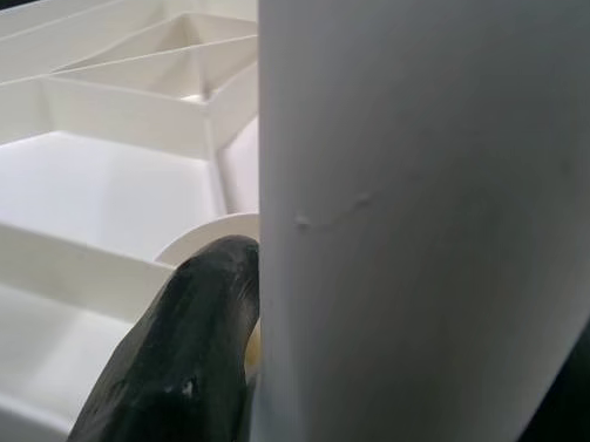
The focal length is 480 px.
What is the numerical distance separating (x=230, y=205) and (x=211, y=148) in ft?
0.18

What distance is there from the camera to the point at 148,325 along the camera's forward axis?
0.212ft

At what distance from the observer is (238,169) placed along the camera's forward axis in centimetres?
25.9

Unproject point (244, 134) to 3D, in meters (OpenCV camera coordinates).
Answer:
(-0.031, -0.054, 0.293)

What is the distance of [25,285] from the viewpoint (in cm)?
19.5

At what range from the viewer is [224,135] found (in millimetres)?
286

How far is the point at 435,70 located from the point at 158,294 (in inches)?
1.95

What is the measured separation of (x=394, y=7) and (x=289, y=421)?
0.05m

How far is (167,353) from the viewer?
60 millimetres

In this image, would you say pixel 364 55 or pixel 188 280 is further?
pixel 188 280

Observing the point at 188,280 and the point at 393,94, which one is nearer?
the point at 393,94

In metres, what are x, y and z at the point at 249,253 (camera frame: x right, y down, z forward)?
(-0.008, 0.005, 0.080)

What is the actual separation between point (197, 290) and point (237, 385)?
0.048 ft

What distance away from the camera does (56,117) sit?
0.29m

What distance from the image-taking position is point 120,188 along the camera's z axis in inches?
9.95

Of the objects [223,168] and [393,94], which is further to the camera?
[223,168]

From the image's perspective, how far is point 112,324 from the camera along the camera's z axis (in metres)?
0.18
